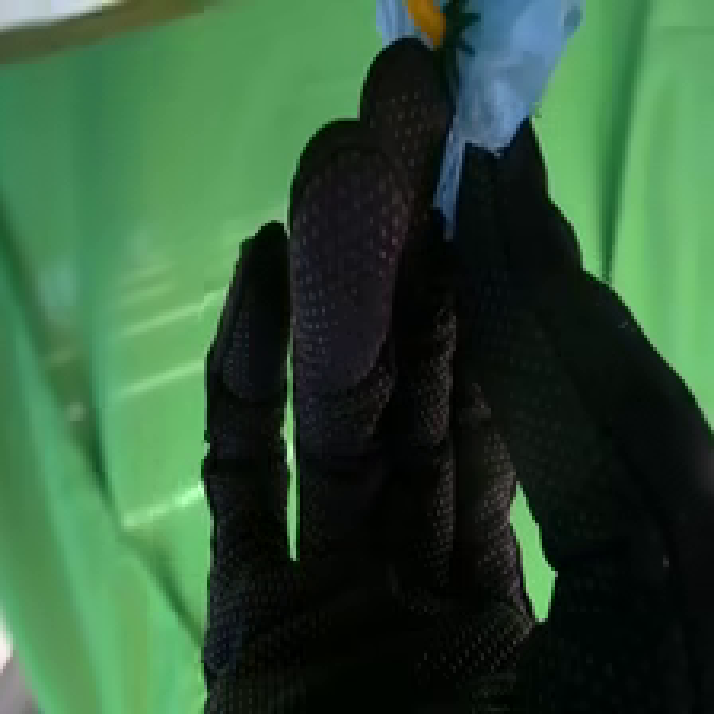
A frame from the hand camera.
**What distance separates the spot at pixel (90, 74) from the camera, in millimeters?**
336 mm

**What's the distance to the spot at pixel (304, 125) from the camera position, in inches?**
15.7 in

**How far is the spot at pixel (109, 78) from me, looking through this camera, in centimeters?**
34.3 cm

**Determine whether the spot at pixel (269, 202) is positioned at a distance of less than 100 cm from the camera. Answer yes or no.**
yes

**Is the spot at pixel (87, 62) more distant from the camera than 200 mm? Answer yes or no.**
yes

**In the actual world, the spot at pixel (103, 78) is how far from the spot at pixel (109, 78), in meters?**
0.005 m

